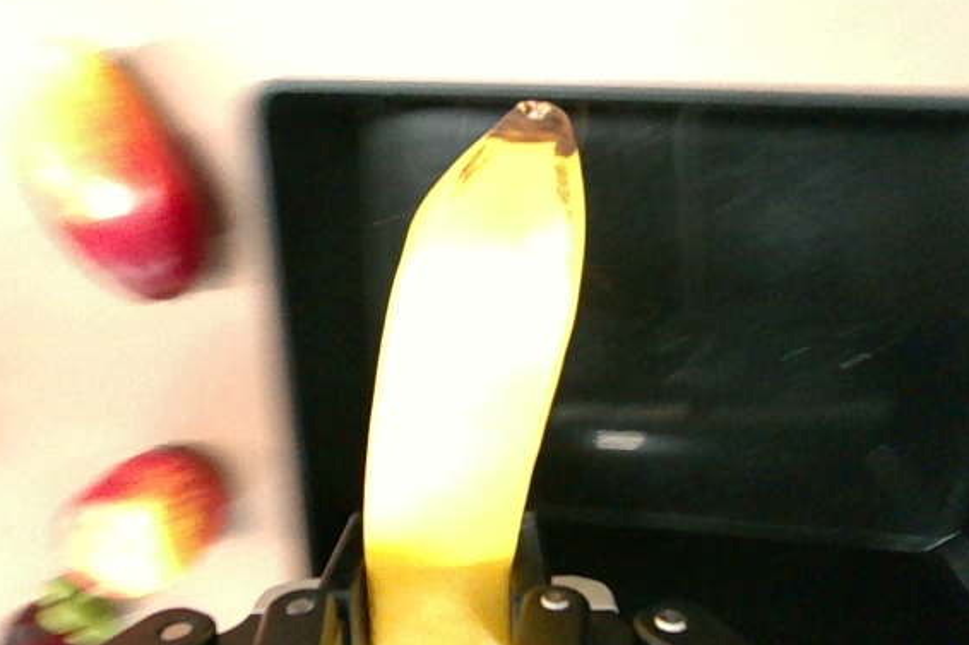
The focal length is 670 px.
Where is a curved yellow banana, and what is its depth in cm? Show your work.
Location: (475, 378)
Edges: (375, 383), (548, 416)
Size in pixels = √((548 - 375)² + (416 - 383)²) = 176 px
Actual size ≈ 3.3 cm
Depth = focal length · actual size / size in pixels = 670 · 3.3 / 176 = 12.6 cm
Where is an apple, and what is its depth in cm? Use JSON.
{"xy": [149, 515], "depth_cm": 33.9}
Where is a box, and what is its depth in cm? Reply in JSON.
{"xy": [791, 310], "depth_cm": 31.0}
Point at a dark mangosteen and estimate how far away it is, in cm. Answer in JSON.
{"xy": [47, 635], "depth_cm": 40.1}
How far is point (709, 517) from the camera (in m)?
0.35
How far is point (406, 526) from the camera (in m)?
0.13
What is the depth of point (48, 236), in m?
0.35
